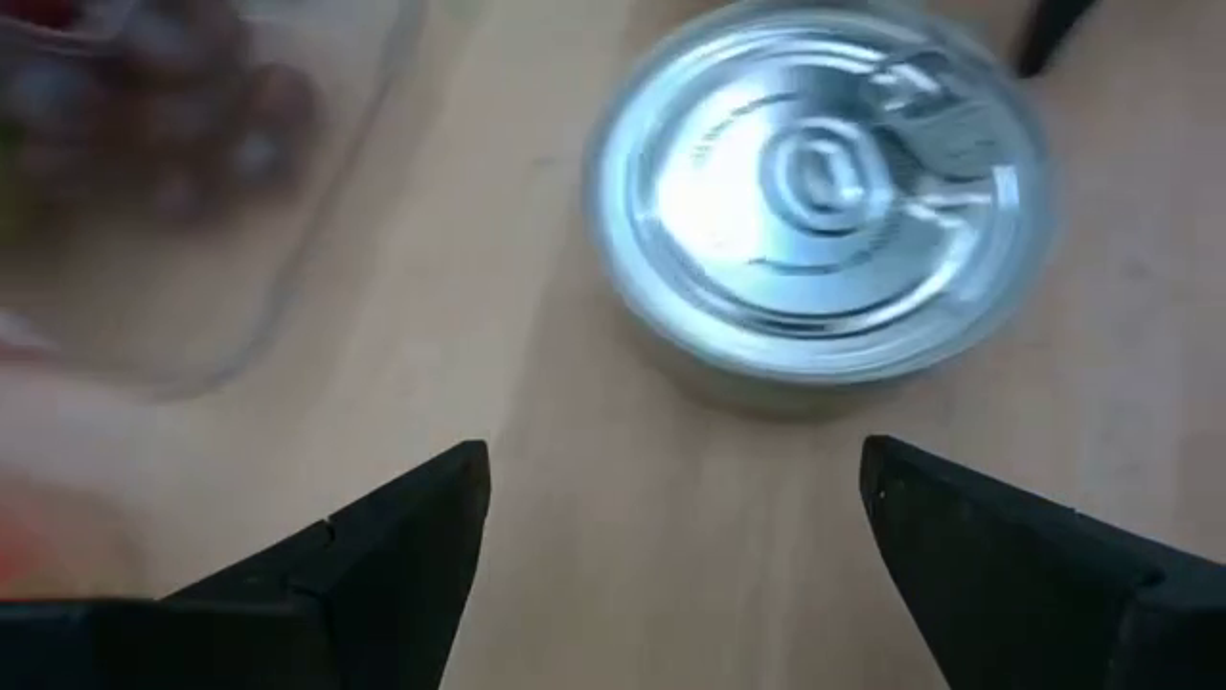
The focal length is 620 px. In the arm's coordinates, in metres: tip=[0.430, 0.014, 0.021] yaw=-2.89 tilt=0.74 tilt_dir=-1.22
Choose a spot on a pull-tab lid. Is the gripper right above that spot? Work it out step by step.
Pull-tab lid: pixel (818, 202)
Going straight down, the gripper lands at: (676, 485)
Error right in the picture ~ 0.028 m
Error up in the picture ~ 0.044 m
Picture right, in the arm's axes = (cos(yaw), sin(yaw)) = (cos(-2.89), sin(-2.89)) = (-0.969, -0.249)
Picture up, in the arm's axes = (-sin(yaw), cos(yaw)) = (0.249, -0.969)
Move = error right * picture right + error up * picture up = 0.028 * (-0.969, -0.249) + 0.044 * (0.249, -0.969) = (-0.016, -0.050) m
Goal = tip + move = (0.430, 0.014) + (-0.016, -0.050) = (0.414, -0.036) m
Length of the move = sqrt((-0.016)**2 + (-0.050)**2) = 0.052 m
Lined up (within 0.02 m)? 0.052 >= 0.02, so no
